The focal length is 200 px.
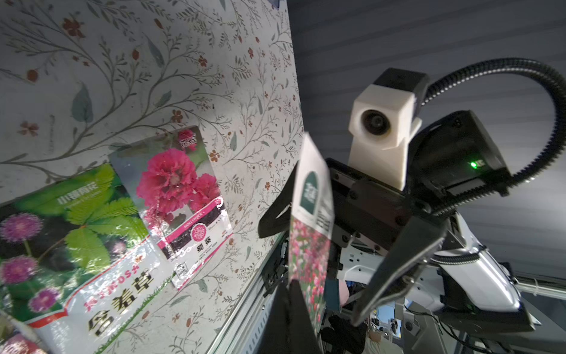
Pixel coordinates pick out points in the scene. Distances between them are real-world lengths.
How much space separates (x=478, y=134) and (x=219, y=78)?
321 millimetres

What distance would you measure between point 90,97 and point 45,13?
0.059 m

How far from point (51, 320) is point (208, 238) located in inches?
6.35

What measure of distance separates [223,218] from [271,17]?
0.415 meters

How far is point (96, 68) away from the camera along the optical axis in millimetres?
186

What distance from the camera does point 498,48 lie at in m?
0.429

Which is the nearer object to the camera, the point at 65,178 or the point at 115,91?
the point at 65,178

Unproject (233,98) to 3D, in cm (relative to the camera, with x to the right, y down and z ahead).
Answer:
(-8.5, -12.7, 35.0)

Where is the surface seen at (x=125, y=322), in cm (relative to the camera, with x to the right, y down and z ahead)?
(-16.7, 14.4, 21.3)

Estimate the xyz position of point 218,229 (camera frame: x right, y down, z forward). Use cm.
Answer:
(-10.3, 7.8, 32.3)

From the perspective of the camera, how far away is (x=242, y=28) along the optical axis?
1.194 feet

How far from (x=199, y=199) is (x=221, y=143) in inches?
3.65

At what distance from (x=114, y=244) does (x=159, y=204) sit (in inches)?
2.19

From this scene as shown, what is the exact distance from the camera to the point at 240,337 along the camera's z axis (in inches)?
15.17

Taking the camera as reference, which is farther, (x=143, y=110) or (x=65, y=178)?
(x=143, y=110)

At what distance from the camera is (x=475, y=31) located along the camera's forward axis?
434mm

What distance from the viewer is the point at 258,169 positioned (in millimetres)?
421

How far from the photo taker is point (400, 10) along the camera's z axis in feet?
1.553

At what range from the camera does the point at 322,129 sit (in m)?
0.674

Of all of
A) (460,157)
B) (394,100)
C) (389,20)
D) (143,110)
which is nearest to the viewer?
(394,100)

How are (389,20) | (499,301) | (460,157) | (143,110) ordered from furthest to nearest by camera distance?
(389,20) > (499,301) > (143,110) > (460,157)

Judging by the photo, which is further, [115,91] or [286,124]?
[286,124]

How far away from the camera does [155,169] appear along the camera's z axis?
233 millimetres
